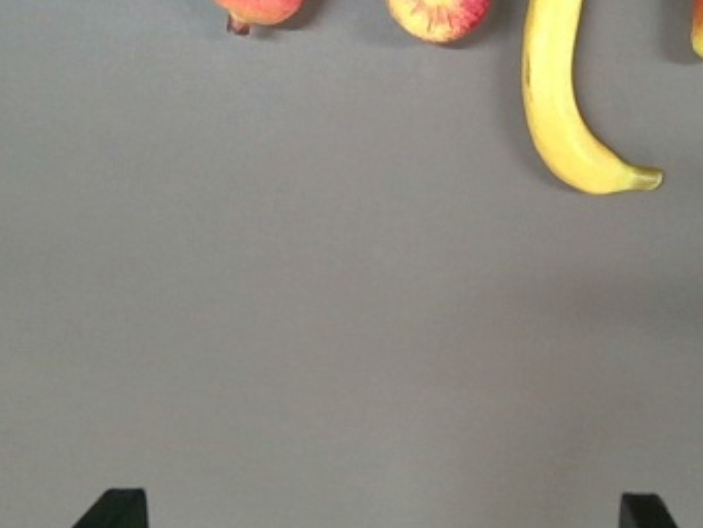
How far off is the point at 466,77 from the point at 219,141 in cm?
20.1

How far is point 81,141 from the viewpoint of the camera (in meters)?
0.661

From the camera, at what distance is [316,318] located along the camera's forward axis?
2.186 feet

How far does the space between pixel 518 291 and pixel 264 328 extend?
212mm

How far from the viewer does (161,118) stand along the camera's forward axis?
0.643 m

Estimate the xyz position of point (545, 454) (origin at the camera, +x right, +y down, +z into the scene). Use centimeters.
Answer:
(16.3, 16.0, 66.2)

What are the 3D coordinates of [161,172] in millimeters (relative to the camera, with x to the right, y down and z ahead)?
(-150, -74, 656)

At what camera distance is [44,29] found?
2.102 ft

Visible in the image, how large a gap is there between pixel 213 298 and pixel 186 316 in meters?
0.030

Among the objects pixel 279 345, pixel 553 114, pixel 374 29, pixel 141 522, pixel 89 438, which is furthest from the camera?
pixel 89 438

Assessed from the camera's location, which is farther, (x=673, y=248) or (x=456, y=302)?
(x=456, y=302)

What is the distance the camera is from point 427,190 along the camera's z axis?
2.036ft

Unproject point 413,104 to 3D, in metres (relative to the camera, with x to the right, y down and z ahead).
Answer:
(0.048, -0.122, 0.604)

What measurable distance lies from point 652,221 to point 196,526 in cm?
47.8

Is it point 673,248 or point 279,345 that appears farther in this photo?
point 279,345

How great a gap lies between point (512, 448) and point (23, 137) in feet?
1.555

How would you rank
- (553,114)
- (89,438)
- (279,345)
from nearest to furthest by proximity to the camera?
(553,114), (279,345), (89,438)

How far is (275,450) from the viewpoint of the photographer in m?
0.706

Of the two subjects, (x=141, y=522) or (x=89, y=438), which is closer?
(x=141, y=522)

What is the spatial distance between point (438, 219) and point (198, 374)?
0.246 meters

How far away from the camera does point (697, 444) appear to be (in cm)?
63.5

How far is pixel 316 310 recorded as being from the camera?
664mm

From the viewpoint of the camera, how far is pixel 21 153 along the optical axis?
0.673 m
